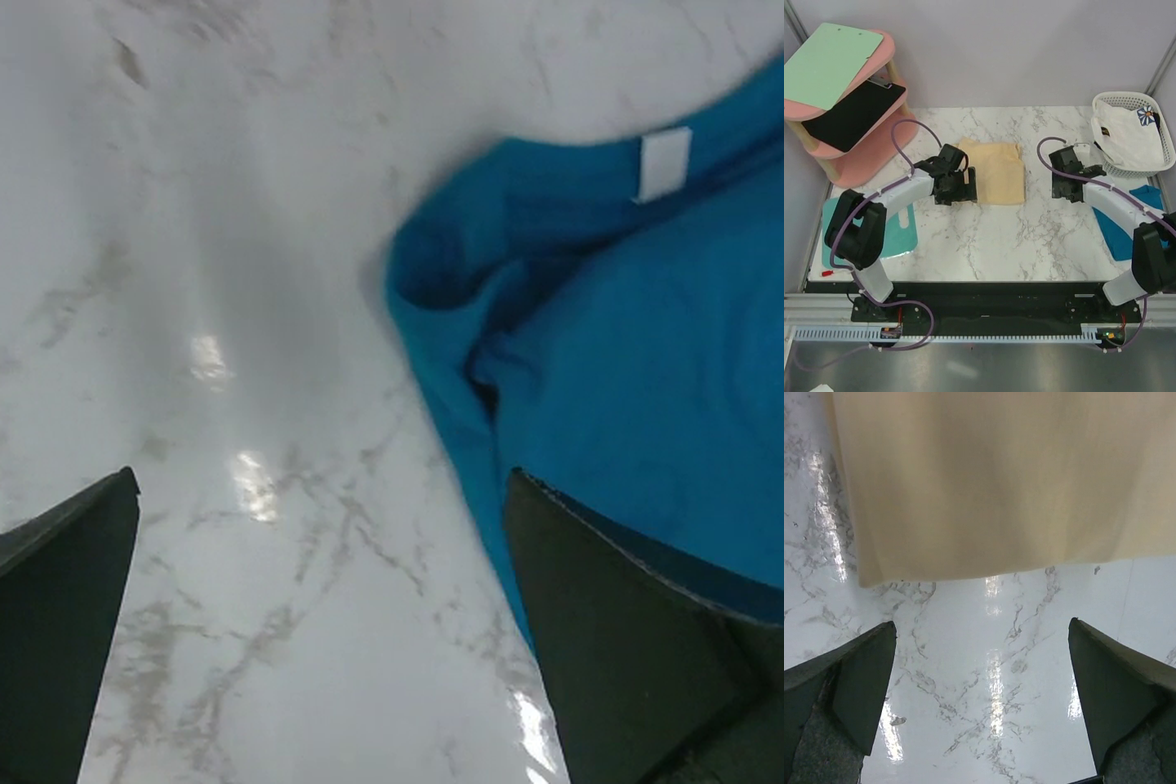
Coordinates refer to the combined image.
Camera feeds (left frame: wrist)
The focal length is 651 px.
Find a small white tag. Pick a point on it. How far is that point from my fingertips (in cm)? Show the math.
Where the fingertips would meet: at (318, 490), depth ~ 14.9 cm
Small white tag: at (663, 162), depth ~ 24.9 cm
Ahead = object depth - fingertip depth = 24.9 - 14.9 = 10.0 cm
Right of the fingertips ~ 13.2 cm
Down from the fingertips ~ -11.2 cm
Straight-line distance = sqrt(ahead**2 + right**2 + down**2) = sqrt(10.0**2 + 13.2**2 + (-11.2)**2) = 20.0 cm
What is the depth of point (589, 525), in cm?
10.7
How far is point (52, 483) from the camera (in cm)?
20.9
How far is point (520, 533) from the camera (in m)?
0.138
